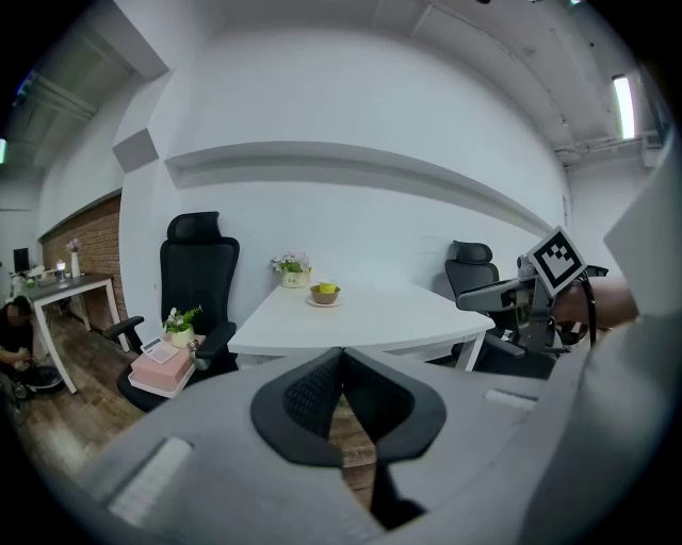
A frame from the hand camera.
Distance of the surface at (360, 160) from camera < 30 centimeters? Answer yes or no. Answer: No
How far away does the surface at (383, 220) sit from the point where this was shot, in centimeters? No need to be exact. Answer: Roughly 92 centimeters from the viewpoint.
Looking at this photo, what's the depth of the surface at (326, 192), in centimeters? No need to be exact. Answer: The surface at (326, 192) sits about 85 centimeters away.
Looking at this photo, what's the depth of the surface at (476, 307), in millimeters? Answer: Estimated at 188 millimeters.
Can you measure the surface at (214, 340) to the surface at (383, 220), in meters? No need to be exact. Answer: It's about 0.99 meters.
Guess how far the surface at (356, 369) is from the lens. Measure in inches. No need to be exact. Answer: I'd estimate 3 inches.
